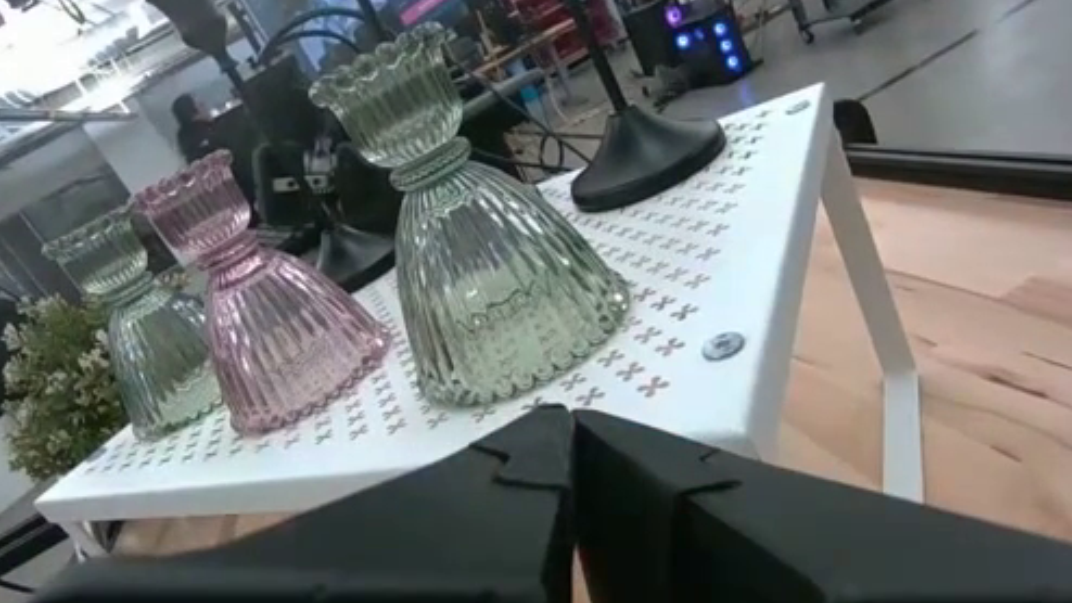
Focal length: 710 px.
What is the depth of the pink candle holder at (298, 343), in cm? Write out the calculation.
True size ≈ 9.4 cm
Edges: (201, 162), (323, 404)
Size in pixels = sqrt((323 - 201)^2 + (404 - 162)^2) = 271 px
Distance = focal length * true size / size in pixels = 710 * 9.4 / 271 = 24.6 cm
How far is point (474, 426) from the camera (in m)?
0.182
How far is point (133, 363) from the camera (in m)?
0.310
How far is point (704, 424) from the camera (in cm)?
13.8
